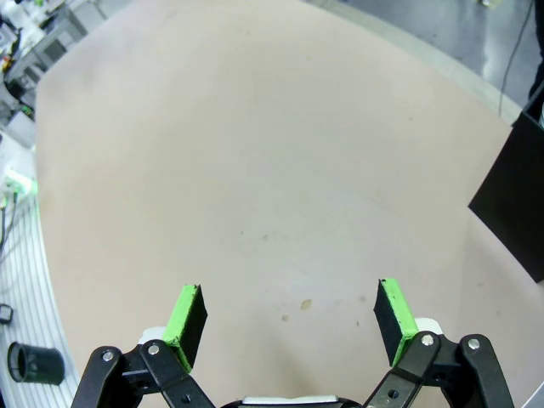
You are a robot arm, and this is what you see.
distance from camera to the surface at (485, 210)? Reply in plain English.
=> The camera is 9.3 in from the surface at (485, 210).
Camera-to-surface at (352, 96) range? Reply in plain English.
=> 13.9 in.
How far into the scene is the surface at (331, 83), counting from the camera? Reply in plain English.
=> 14.6 in from the camera.
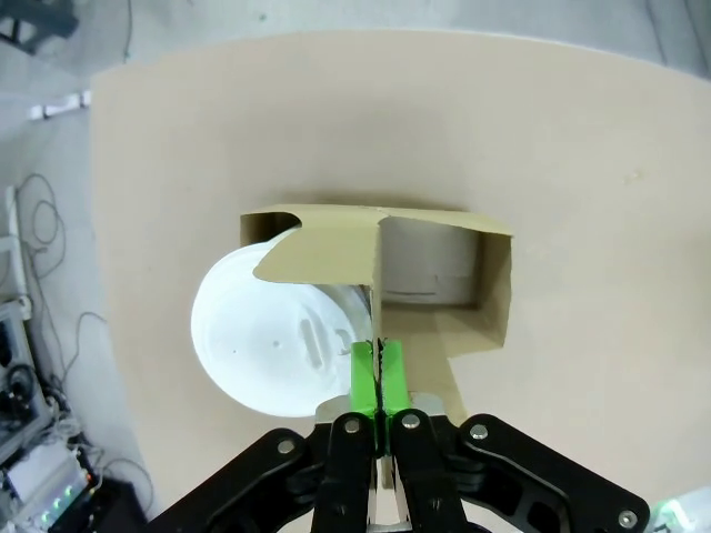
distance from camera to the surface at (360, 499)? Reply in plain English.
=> The camera is 3.3 in from the surface at (360, 499).
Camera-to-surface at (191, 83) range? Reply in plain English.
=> 13.9 in.
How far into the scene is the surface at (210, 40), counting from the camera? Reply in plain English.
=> 46.4 in from the camera.
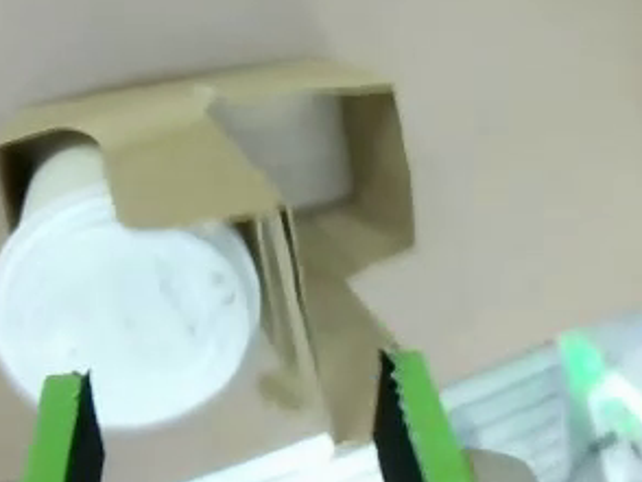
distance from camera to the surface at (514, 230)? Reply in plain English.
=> The camera is 19.7 in from the surface at (514, 230).
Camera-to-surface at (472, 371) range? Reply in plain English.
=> 20.8 in.
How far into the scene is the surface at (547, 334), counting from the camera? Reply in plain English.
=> 21.2 in from the camera.
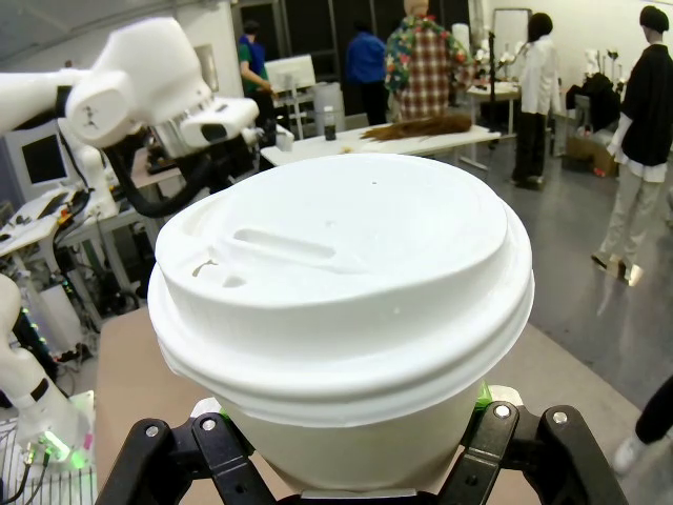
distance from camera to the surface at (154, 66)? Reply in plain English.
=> The camera is 13.9 in from the surface at (154, 66).
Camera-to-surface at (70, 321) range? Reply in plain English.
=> 81.9 in.
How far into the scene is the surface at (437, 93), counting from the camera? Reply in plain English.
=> 89.6 in from the camera.
